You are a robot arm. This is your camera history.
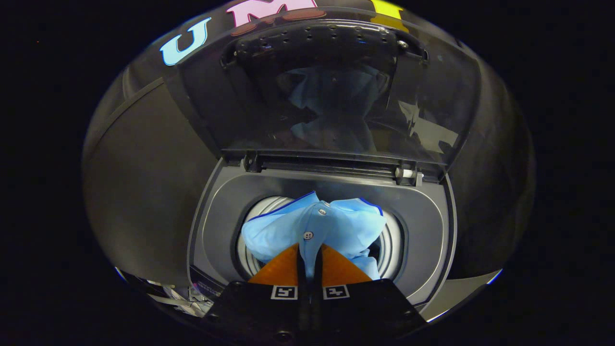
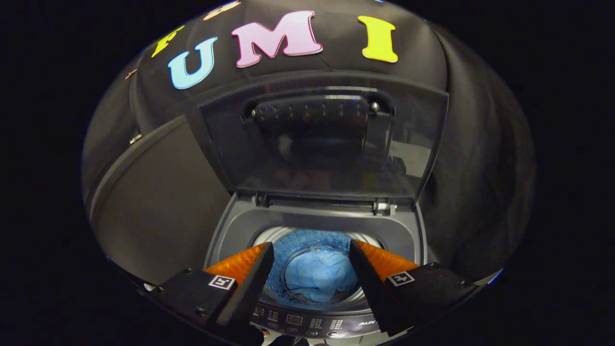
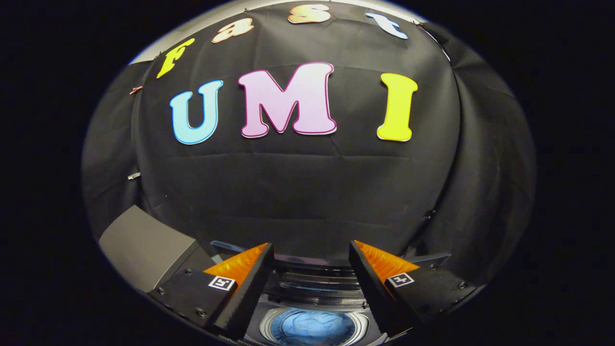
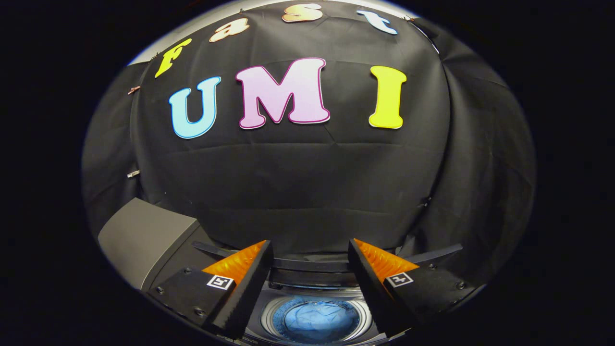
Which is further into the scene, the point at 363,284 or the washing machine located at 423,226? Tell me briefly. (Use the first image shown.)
That would be the washing machine located at 423,226.
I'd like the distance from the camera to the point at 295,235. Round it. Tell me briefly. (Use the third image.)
Somewhere near 77 cm.
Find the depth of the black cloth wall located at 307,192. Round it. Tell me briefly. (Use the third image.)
It's roughly 65 cm from the lens.
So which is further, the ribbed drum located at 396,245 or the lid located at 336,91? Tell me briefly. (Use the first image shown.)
I'd go with the ribbed drum.
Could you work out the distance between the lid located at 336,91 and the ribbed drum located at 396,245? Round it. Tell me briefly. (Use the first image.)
My estimate is 26 cm.
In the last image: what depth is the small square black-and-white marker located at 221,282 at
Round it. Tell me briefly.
Close to 6 cm.
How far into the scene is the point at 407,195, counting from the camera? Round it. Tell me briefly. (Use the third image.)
Approximately 64 cm.
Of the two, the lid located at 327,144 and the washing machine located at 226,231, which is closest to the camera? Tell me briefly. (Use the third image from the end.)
The lid is the nearer one.
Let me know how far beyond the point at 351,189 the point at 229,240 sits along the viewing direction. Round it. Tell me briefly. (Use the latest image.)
Around 20 cm deeper.
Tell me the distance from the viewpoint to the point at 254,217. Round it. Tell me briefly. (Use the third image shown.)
It's roughly 73 cm from the lens.
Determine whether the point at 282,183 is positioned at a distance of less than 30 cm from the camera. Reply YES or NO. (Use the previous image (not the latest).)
NO
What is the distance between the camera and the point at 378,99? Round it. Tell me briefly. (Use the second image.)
The point at 378,99 sits about 15 cm away.
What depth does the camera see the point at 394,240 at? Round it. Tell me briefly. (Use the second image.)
Roughly 24 cm.
